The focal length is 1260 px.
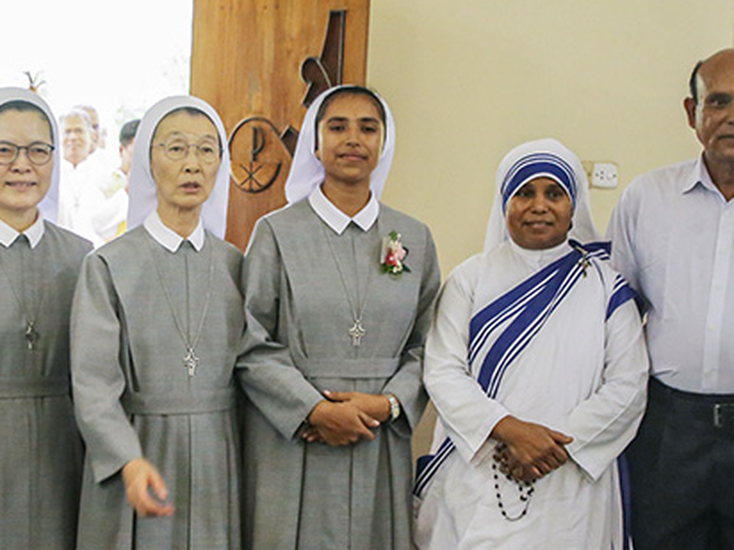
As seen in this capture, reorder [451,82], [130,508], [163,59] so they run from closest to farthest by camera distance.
1. [130,508]
2. [451,82]
3. [163,59]

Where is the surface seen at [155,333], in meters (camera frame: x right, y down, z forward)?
(-0.53, 0.15, 3.18)

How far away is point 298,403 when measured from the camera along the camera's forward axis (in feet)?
10.4

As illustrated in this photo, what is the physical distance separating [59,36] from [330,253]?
4464 mm

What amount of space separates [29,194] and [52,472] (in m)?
0.71

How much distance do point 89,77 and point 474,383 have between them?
4.74 meters

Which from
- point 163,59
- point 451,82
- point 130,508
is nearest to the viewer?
point 130,508

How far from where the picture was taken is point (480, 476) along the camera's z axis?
3.28 meters

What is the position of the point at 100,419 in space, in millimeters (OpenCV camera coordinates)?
(-645, 349, 3033)

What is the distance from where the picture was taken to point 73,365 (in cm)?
308

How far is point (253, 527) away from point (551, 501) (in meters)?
0.76

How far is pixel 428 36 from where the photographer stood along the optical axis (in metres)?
5.55

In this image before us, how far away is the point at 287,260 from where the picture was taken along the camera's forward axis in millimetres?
3298

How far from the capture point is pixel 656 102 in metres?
5.73

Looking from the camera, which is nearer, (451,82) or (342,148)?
(342,148)

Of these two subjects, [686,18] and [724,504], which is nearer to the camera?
[724,504]

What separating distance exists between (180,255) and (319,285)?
370 mm

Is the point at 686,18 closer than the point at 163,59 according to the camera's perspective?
Yes

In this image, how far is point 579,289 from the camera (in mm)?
3366

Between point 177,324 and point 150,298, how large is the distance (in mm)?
98

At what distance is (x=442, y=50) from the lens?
18.2 ft

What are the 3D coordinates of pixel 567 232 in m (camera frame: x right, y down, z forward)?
(0.53, -0.11, 3.39)

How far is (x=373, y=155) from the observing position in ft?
11.2
